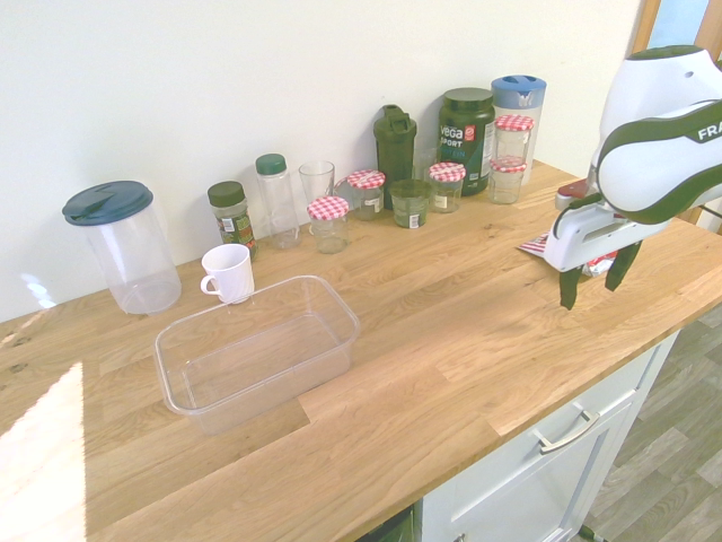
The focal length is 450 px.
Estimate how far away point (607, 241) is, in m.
0.588
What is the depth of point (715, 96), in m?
0.428
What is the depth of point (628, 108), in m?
0.482
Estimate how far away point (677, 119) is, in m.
0.375
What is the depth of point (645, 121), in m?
0.400
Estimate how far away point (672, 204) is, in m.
0.396
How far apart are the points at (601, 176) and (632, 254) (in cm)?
26.3
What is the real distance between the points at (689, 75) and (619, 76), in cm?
6.5
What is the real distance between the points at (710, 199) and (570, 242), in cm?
15.9
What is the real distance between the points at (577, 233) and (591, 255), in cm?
6.1
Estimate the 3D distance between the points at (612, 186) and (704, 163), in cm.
7.8
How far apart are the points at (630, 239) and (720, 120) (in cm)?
28.7
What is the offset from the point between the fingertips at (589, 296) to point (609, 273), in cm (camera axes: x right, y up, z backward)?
3.1, 3.4, -0.1
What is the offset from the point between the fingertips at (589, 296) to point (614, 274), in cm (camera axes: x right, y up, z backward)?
3.4, 3.3, 0.7
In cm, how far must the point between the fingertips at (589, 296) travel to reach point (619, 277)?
5.0
